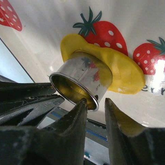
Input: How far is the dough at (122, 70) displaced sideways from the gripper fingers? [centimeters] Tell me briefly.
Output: From here, 2.5 centimetres right.
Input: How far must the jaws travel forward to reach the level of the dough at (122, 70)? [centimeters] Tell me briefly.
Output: Something like 2.0 centimetres.
